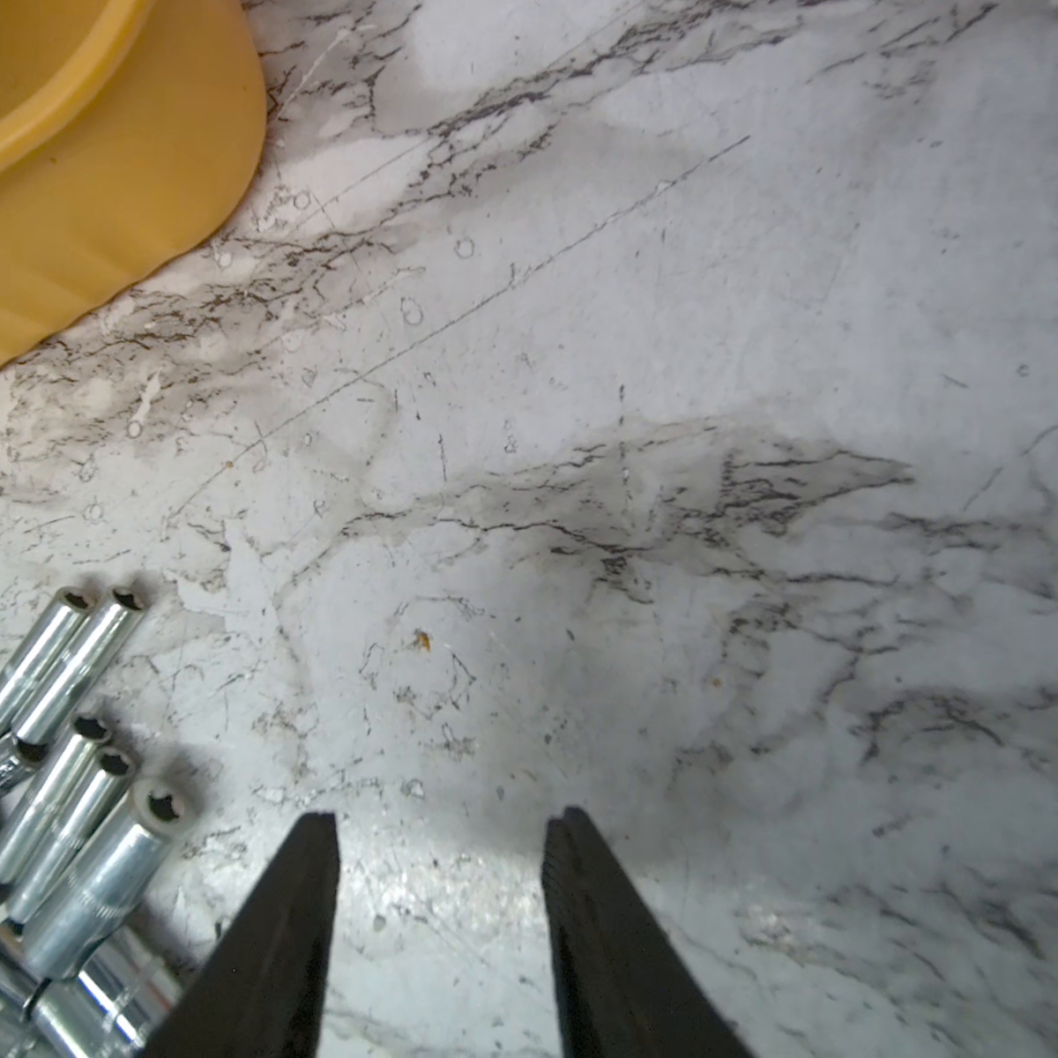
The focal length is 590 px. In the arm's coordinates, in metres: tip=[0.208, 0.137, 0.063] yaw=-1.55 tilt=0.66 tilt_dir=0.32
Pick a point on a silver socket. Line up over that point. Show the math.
Silver socket: at (112, 622)
Where the gripper would land: (497, 771)
Error right in the picture ≈ -0.110 m
Error up in the picture ≈ 0.034 m
Picture right, in the arm's axes = (cos(yaw), sin(yaw)) = (cos(-1.55), sin(-1.55)) = (0.021, -1.000)
Picture up, in the arm's axes = (-sin(yaw), cos(yaw)) = (1.000, 0.021)
Move = error right × picture right + error up × picture up = -0.110 × (0.021, -1.000) + 0.034 × (1.000, 0.021) = (0.032, 0.111) m
Goal = tip + move = (0.208, 0.137) + (0.032, 0.111) = (0.240, 0.248) m
Length of the move = √(0.032² + 0.111²) = 0.116 m
Lined up before moving (within 0.02 m)? 0.116 ≥ 0.02, so no
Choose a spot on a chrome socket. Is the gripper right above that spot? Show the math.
Chrome socket: at (100, 791)
Where the gripper would land: (497, 771)
Error right in the picture ≈ -0.109 m
Error up in the picture ≈ -0.009 m
Picture right, in the arm's axes = (cos(yaw), sin(yaw)) = (cos(-1.55), sin(-1.55)) = (0.021, -1.000)
Picture up, in the arm's axes = (-sin(yaw), cos(yaw)) = (1.000, 0.021)
Move = error right × picture right + error up × picture up = -0.109 × (0.021, -1.000) + (-0.009) × (1.000, 0.021) = (-0.011, 0.109) m
Goal = tip + move = (0.208, 0.137) + (-0.011, 0.109) = (0.197, 0.246) m
Length of the move = √((-0.011)² + 0.109²) = 0.110 m
Lined up (within 0.02 m)? 0.110 ≥ 0.02, so no
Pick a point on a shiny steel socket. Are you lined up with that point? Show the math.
Shiny steel socket: at (59, 622)
Where the gripper would land: (497, 771)
Error right in the picture ≈ -0.126 m
Error up in the picture ≈ 0.034 m
Picture right, in the arm's axes = (cos(yaw), sin(yaw)) = (cos(-1.55), sin(-1.55)) = (0.021, -1.000)
Picture up, in the arm's axes = (-sin(yaw), cos(yaw)) = (1.000, 0.021)
Move = error right × picture right + error up × picture up = -0.126 × (0.021, -1.000) + 0.034 × (1.000, 0.021) = (0.031, 0.127) m
Goal = tip + move = (0.208, 0.137) + (0.031, 0.127) = (0.239, 0.264) m
Length of the move = √(0.031² + 0.127²) = 0.131 m
Lined up (within 0.02 m)? 0.131 ≥ 0.02, so no
